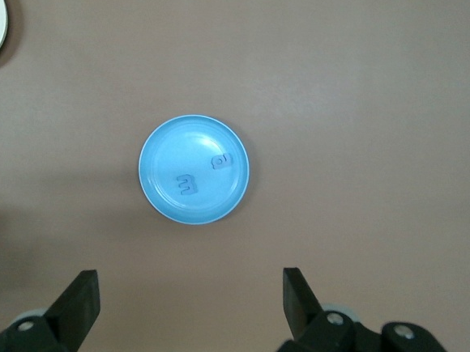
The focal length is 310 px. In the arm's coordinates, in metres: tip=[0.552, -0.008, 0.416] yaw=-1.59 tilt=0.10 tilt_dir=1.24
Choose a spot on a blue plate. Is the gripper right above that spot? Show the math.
Blue plate: at (164, 176)
Where the gripper would land: (225, 172)
Gap right in the image ≈ -0.114 m
Gap up in the image ≈ -0.006 m
Image right, in the arm's axes = (cos(yaw), sin(yaw)) = (cos(-1.59), sin(-1.59)) = (-0.019, -1.000)
Image up, in the arm's axes = (-sin(yaw), cos(yaw)) = (1.000, -0.019)
Move = gap right × image right + gap up × image up = -0.114 × (-0.019, -1.000) + (-0.006) × (1.000, -0.019) = (-0.004, 0.114) m
New position = tip + move = (0.552, -0.008) + (-0.004, 0.114) = (0.548, 0.106) m
Length of the move = √((-0.004)² + 0.114²) = 0.114 m
Lined up (within 0.02 m)? 0.114 ≥ 0.02, so no
